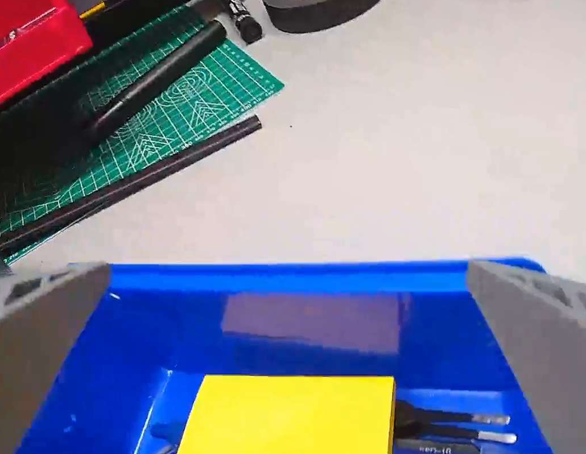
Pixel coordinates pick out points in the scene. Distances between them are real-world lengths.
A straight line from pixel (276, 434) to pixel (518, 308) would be 130 mm long.
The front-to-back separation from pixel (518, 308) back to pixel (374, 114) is 245 mm.
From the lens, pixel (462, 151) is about 295 mm away.
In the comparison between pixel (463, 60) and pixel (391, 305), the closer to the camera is pixel (391, 305).
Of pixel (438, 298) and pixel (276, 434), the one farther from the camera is pixel (276, 434).
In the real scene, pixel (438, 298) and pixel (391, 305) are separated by 16 mm, point to point.
